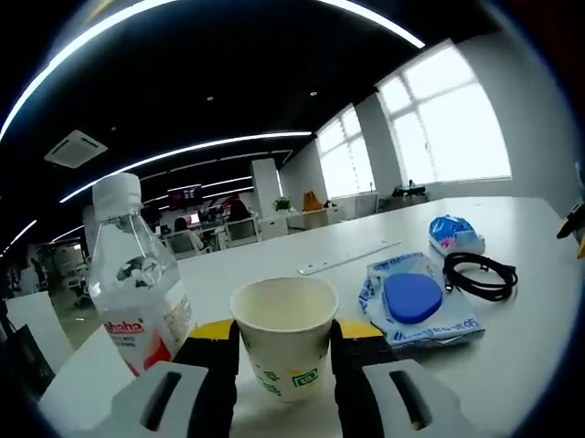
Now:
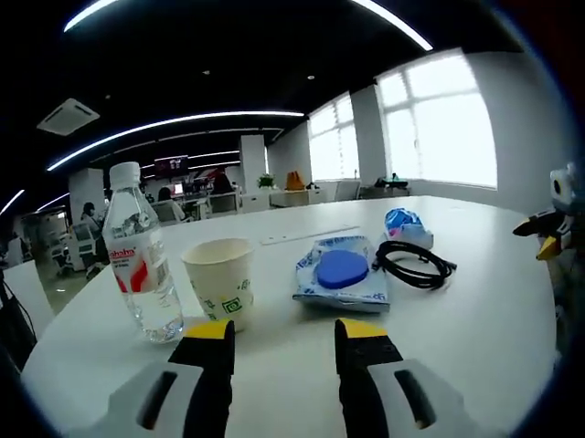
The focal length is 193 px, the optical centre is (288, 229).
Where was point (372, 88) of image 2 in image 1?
[374, 97]
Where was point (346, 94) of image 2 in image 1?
[350, 106]
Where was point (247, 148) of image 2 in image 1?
[259, 173]
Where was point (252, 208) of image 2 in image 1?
[272, 233]
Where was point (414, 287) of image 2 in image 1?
[490, 302]
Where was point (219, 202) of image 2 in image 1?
[237, 229]
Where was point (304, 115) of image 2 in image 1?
[312, 133]
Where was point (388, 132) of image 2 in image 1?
[398, 139]
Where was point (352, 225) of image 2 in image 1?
[393, 241]
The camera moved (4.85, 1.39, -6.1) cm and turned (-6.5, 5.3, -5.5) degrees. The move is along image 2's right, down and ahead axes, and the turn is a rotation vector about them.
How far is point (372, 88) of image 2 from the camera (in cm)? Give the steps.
In image 1: (374, 97)
Lens distortion: too large to triangulate
Depth by eye: about 240.7 cm
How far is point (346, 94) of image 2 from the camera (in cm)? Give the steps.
In image 1: (350, 106)
Lens distortion: too large to triangulate
Depth by eye: about 312.8 cm
